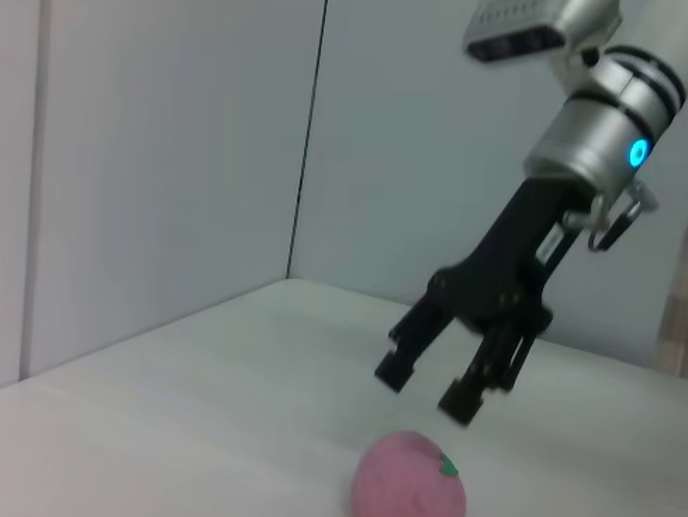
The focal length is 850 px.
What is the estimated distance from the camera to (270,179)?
802 mm

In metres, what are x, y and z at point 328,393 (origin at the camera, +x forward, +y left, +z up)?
(0.620, 0.011, -0.098)

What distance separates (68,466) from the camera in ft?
1.554

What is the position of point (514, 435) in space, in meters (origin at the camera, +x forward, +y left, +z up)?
(0.593, -0.117, -0.122)

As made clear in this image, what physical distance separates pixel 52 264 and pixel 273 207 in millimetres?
290

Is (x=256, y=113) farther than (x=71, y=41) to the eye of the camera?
Yes

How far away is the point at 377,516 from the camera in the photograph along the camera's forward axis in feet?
1.437

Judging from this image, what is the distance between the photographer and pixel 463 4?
77.0 cm

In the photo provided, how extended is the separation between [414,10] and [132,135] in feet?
1.030

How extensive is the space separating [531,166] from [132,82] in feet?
0.924

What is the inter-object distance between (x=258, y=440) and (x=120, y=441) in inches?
3.26

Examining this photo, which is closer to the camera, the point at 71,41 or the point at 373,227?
the point at 71,41

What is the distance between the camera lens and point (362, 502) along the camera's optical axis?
0.446m

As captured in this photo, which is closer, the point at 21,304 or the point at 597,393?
the point at 21,304

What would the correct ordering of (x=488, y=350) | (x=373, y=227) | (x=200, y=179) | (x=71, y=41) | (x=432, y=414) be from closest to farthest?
(x=488, y=350) → (x=71, y=41) → (x=432, y=414) → (x=200, y=179) → (x=373, y=227)

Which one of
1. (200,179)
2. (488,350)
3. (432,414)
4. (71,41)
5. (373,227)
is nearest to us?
(488,350)

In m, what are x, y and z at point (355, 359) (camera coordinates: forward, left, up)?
(0.689, -0.009, -0.082)

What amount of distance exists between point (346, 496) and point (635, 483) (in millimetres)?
194

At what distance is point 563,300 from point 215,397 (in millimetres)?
362

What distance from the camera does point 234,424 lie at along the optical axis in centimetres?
55.1

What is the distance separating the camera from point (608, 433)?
2.036 ft

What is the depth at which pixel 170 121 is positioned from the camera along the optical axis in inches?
25.19

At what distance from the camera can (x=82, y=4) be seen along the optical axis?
52.9 cm
